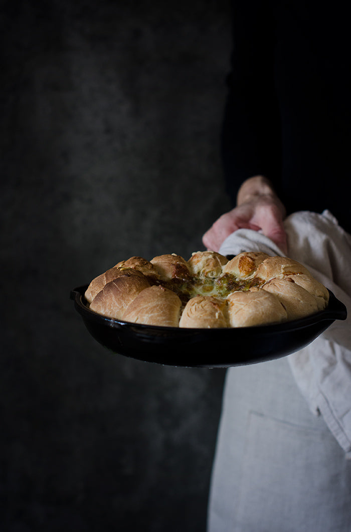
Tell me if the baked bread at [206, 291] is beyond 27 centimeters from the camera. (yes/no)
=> Yes
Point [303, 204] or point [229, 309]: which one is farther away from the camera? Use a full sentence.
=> Out of point [303, 204] and point [229, 309], the one further from the camera is point [303, 204].
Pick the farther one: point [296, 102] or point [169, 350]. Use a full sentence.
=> Comparing how far point [296, 102] and point [169, 350] are from the camera, the farther is point [296, 102].
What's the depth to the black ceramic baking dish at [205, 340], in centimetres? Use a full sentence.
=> The distance between the lens and the black ceramic baking dish at [205, 340] is 54.5 centimeters.
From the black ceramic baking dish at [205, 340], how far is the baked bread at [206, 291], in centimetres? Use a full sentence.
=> The straight-line distance between the black ceramic baking dish at [205, 340] and the baked bread at [206, 291] is 12.5 centimeters.
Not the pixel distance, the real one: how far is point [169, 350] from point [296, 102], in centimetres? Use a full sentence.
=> Between point [169, 350] and point [296, 102], the distance is 60.2 centimeters.
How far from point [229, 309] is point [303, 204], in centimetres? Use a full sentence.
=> Going straight from point [303, 204] to point [229, 309] covers 45.6 centimeters.
